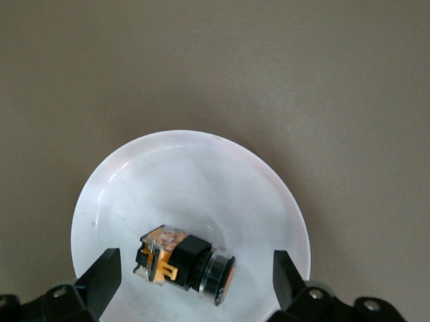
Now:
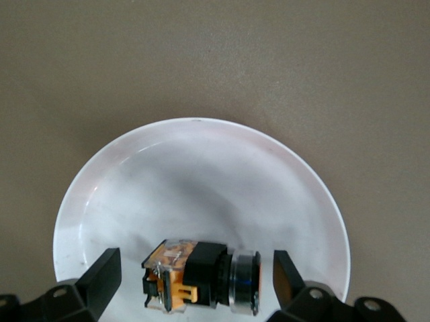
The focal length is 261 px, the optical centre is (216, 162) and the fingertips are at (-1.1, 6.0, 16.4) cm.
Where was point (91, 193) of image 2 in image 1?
[118, 169]
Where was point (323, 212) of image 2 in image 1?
[296, 238]
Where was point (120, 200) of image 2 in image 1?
[138, 182]
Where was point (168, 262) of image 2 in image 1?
[161, 243]
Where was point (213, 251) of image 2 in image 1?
[199, 245]
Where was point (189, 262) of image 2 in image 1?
[178, 248]
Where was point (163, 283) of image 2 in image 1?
[152, 258]
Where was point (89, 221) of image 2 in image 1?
[110, 191]
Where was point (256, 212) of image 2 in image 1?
[243, 223]
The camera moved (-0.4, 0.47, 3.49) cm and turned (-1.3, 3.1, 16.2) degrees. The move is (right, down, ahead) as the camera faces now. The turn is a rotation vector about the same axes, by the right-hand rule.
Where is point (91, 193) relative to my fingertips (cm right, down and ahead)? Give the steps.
In image 1: (118, 169)
Lens distortion: small, but there's too little parallax to triangulate reliably
Depth by eye ≈ 17.1 cm
Right of the camera = (x − centre x) × depth / focal length = (91 − 216) × 17.1 / 261 = -8.2 cm
Down from the camera = (y − centre y) × depth / focal length = (193 − 162) × 17.1 / 261 = 2.0 cm
Offset = (right, down, depth) − fingertips = (-8.2, 2.0, 17.1) − (-1.1, 6.0, 16.4) = (-7.1, -4.0, 0.7) cm
Between the fingers? no
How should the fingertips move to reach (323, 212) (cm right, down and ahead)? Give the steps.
In image 1: (296, 238)
Lens distortion: small
Corrected for the turn = (296, 238) rotated by (1.3, -3.1, -16.2) degrees = (297, 208)
Shift in x = 297 − 323 = -26 px
Pixels from centre = 297 − 216 = 81 px
Depth = (focal length × move right − pixels from centre × move ahead) / shift = (261 × (-0.4) − 81 × 3.49) / (-26) = (-104.4 − 282.69) / (-26) = -387.09 / (-26) = 14.9 cm
Right of the camera = (x − centre x) × depth / focal length = (323 − 216) × 14.9 / 261 = 6.1 cm
Down from the camera = (y − centre y) × depth / focal length = (212 − 162) × 14.9 / 261 = 2.9 cm
Offset = (right, down, depth) − fingertips = (6.1, 2.9, 14.9) − (-1.1, 6.0, 16.4) = (7.2, -3.1, -1.5) cm
Between the fingers? no
